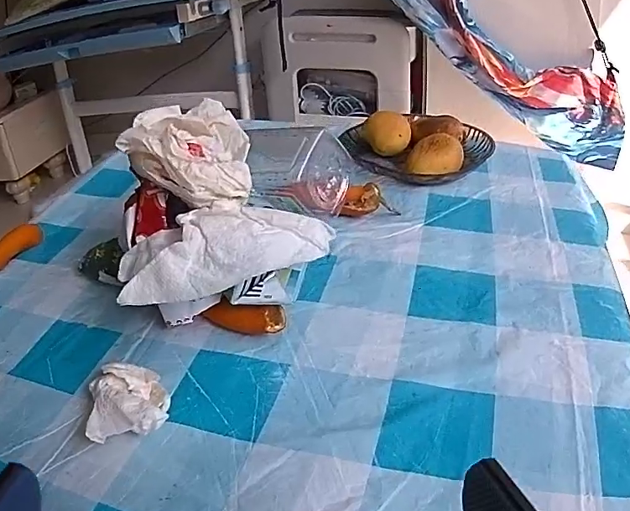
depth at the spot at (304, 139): 349 millimetres
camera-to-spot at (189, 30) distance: 1006 millimetres
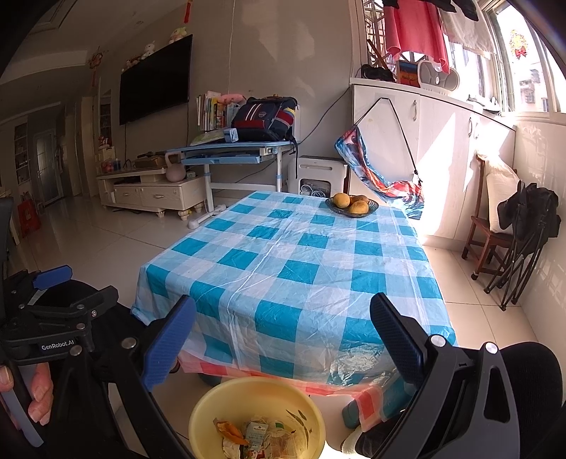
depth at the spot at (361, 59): 1104 millimetres
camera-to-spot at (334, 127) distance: 1322 millimetres
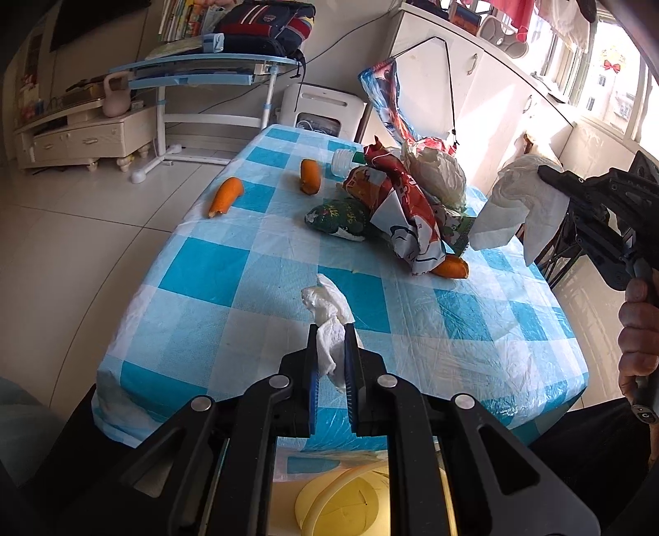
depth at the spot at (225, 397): 112 millimetres
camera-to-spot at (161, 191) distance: 914 millimetres
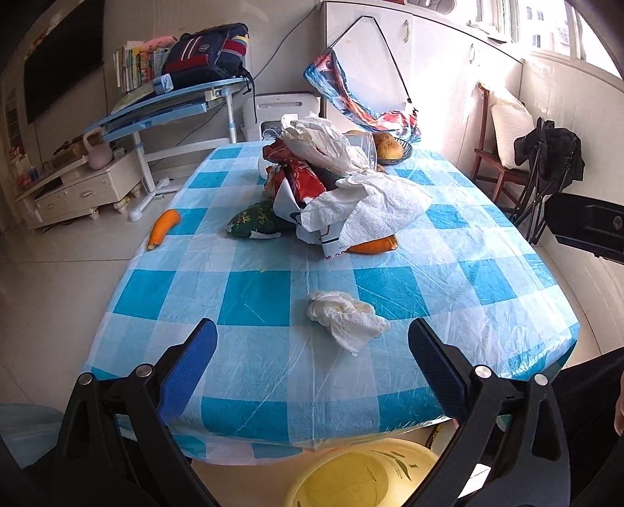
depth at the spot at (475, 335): 147 millimetres
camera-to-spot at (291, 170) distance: 196 millimetres
